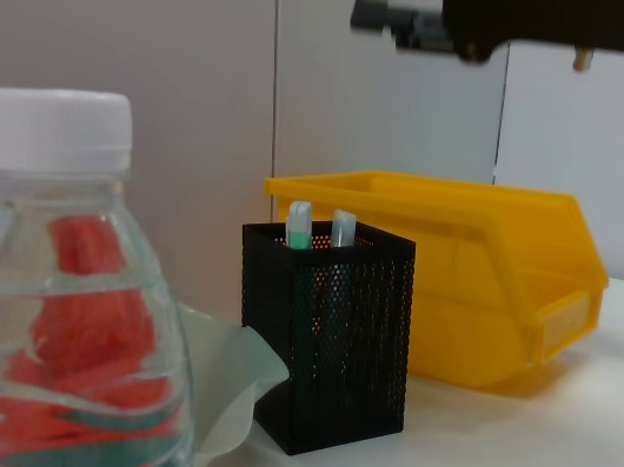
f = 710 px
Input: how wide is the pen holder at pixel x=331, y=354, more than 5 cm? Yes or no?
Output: Yes.
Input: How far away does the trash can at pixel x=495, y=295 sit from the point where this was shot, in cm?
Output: Depth: 43.6 cm.
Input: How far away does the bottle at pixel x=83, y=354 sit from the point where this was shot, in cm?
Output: Around 16.1 cm.
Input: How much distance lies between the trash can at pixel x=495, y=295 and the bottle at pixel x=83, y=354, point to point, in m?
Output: approx 0.309 m
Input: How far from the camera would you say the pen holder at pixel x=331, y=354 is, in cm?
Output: 36.6 cm from the camera.
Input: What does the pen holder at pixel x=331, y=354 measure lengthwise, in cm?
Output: It's 13.2 cm long.
